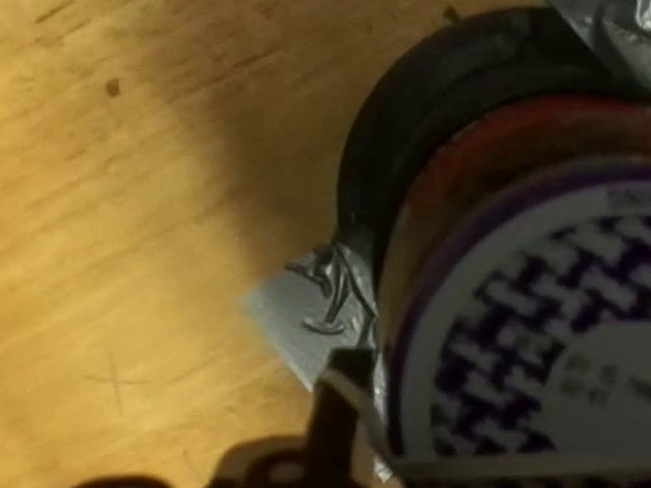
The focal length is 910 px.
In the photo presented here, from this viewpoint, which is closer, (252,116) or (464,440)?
(464,440)

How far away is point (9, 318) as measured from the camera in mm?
276

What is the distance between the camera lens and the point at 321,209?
25.7cm

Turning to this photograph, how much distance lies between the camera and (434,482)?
0.416 ft

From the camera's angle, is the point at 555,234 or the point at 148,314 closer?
the point at 555,234

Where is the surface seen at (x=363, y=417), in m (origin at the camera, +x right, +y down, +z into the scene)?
(0.006, 0.025, 0.132)

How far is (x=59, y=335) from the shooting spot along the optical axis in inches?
10.85

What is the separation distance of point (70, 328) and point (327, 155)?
9.1 centimetres

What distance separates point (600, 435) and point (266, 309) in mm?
153

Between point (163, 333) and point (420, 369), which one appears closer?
point (420, 369)

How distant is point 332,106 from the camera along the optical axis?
25.0 centimetres

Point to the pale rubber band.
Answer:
(629, 468)

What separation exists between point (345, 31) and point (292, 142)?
0.033 metres

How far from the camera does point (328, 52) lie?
24.7 cm

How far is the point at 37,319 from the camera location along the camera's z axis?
0.903 ft

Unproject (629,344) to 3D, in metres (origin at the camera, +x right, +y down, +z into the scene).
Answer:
(0.041, 0.014, 0.119)

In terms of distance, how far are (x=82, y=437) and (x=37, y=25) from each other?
11.9cm

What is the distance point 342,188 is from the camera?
25.3 centimetres
